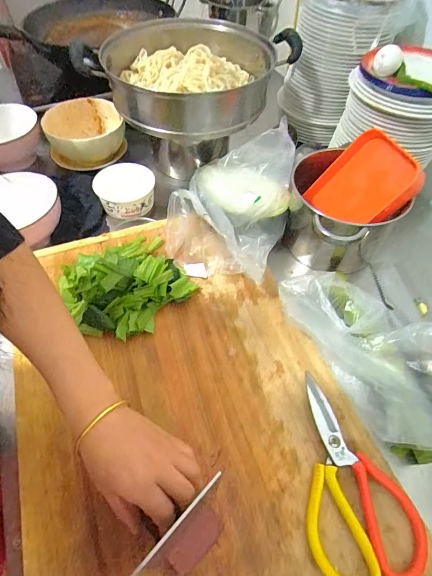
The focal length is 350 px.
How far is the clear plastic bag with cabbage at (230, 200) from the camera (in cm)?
55.1
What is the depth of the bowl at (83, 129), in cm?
70.6
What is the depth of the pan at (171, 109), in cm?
62.0
